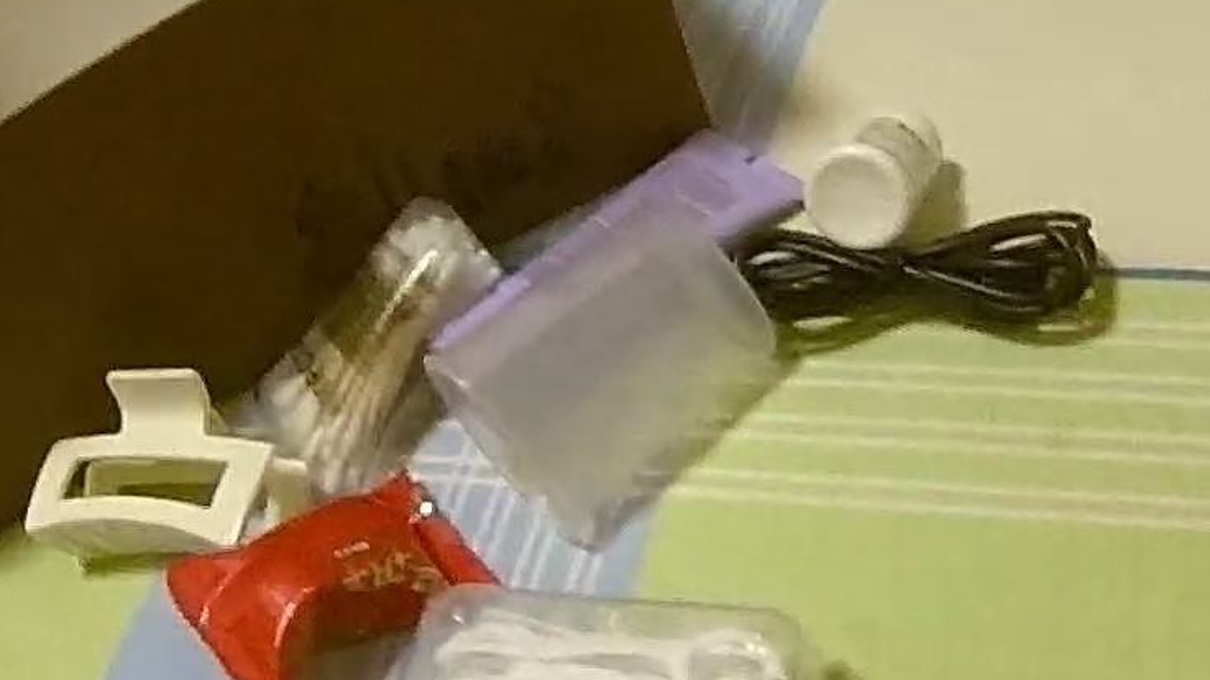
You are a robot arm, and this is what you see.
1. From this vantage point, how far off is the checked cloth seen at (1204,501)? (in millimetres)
The checked cloth seen at (1204,501) sits about 260 millimetres away.
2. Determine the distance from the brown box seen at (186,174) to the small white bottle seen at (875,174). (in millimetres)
Roughly 180 millimetres.
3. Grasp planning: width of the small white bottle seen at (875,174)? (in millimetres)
Around 26 millimetres across.
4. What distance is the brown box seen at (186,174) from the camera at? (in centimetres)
Maybe 30 centimetres.
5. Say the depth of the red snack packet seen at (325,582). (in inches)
It's about 11 inches away.
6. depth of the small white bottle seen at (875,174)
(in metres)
It's about 0.29 metres away.
